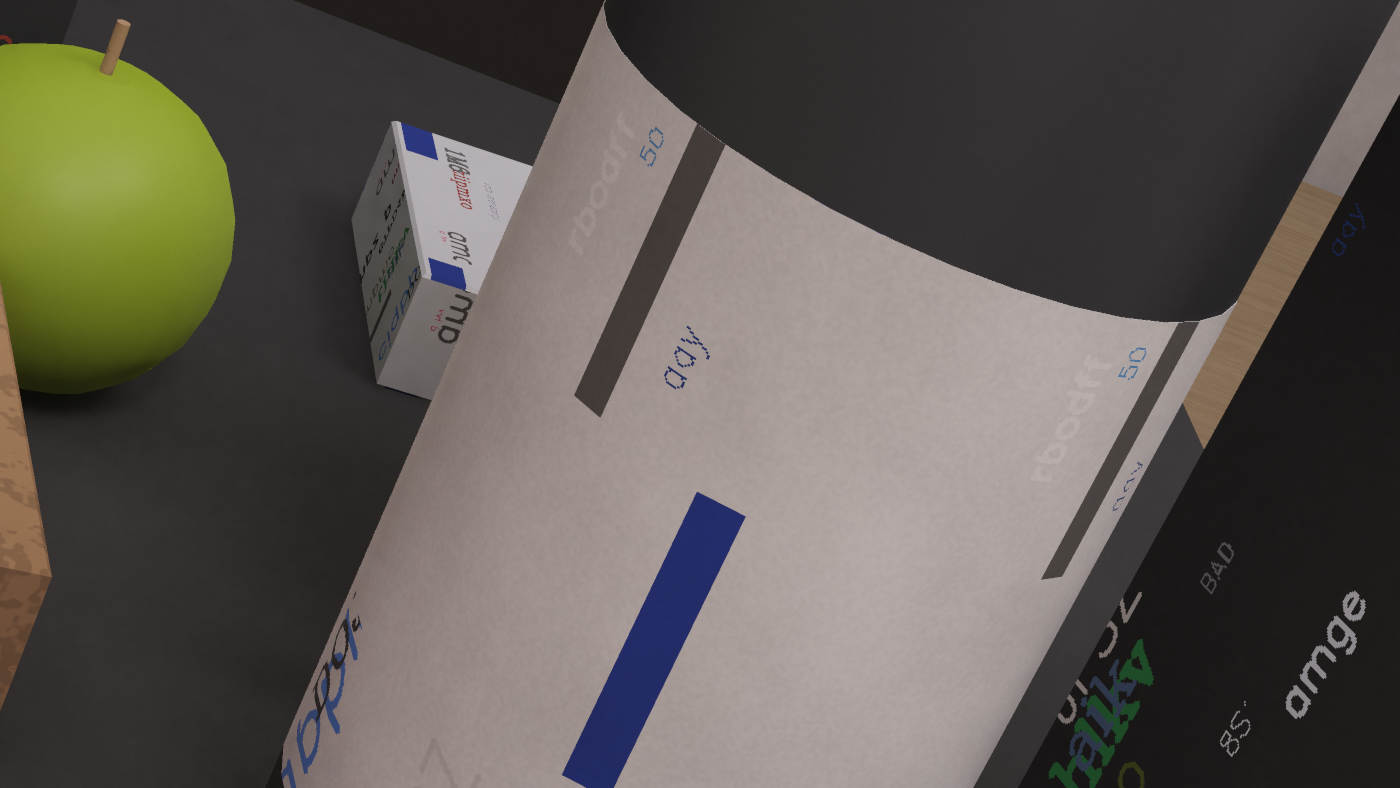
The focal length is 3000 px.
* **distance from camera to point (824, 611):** 36 cm.
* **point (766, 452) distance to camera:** 35 cm.
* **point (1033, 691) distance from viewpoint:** 63 cm.
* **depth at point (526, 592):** 37 cm.
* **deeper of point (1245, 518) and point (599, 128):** Point (1245, 518).
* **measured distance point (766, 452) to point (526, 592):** 4 cm.
